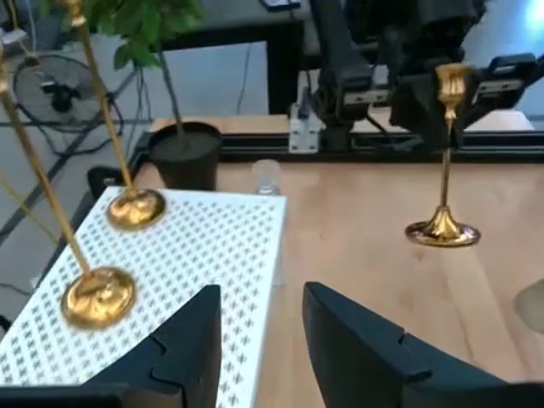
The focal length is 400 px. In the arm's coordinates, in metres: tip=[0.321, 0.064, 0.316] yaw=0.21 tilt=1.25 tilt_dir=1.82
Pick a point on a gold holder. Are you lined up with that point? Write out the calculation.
Gold holder: at (98, 299)
Where the gripper would land if lowered straight down: below the picture
Gap right in the picture ~ -0.136 m
Gap up in the picture ~ 0.156 m
Picture right, in the arm's axes = (cos(yaw), sin(yaw)) = (cos(0.21), sin(0.21)) = (0.978, 0.208)
Picture up, in the arm's axes = (-sin(yaw), cos(yaw)) = (-0.208, 0.978)
Move = gap right * picture right + gap up * picture up = -0.136 * (0.978, 0.208) + 0.156 * (-0.208, 0.978) = (-0.165, 0.124) m
New position = tip + move = (0.321, 0.064) + (-0.165, 0.124) = (0.156, 0.188) m
Length of the move = sqrt((-0.165)**2 + 0.124**2) = 0.206 m
Lined up (within 0.02 m)? 0.206 >= 0.02, so no
